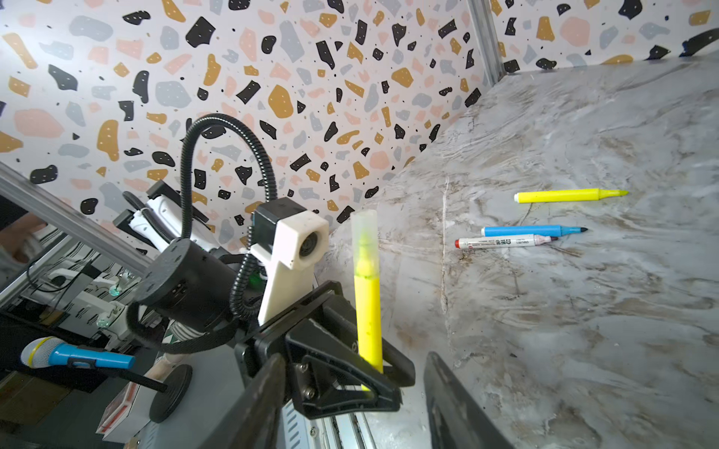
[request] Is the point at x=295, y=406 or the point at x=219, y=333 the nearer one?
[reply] the point at x=295, y=406
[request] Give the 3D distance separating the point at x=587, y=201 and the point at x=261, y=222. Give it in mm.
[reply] The distance is about 423 mm.
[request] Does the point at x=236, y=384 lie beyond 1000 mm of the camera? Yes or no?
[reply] No
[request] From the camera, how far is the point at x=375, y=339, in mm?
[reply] Roughly 155 mm.
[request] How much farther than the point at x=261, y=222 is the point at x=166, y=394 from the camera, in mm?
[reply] Close to 417 mm.
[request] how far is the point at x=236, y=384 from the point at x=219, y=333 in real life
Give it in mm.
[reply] approx 370 mm
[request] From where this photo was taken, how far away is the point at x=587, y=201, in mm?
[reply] Around 346 mm.
